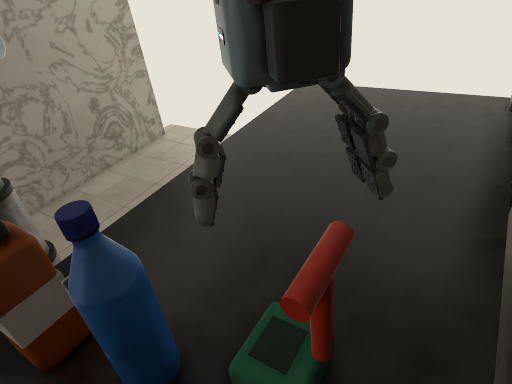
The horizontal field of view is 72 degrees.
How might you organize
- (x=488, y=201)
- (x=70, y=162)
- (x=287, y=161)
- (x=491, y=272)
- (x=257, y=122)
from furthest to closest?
(x=70, y=162)
(x=257, y=122)
(x=287, y=161)
(x=488, y=201)
(x=491, y=272)

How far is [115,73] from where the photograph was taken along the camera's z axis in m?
2.798

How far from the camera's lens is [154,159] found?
297.3 centimetres

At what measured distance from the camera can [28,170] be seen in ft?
7.886

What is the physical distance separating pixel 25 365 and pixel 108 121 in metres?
2.615

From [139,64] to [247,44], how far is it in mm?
3117

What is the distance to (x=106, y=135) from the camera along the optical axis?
2851 mm

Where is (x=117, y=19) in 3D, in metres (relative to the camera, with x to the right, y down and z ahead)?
(-1.058, -1.317, 2.712)

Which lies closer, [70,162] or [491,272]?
[491,272]

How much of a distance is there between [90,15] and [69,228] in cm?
275.3

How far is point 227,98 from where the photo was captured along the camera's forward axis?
0.212 meters

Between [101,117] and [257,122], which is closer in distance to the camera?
[257,122]

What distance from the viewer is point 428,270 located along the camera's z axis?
1.839 feet

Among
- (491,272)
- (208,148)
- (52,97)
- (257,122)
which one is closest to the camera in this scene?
(208,148)

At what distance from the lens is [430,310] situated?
50.2cm

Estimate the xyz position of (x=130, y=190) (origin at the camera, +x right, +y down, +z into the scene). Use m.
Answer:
(-0.921, -0.011, 2.605)

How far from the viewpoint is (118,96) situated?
112.83 inches

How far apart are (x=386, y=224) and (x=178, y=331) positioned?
1.341 feet

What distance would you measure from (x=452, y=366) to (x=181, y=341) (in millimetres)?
354

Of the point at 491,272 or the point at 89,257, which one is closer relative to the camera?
the point at 89,257

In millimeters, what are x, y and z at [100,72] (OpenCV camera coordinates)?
(-1178, -905, 2689)

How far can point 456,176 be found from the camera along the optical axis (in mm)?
759

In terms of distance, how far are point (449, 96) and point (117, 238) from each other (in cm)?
104.7
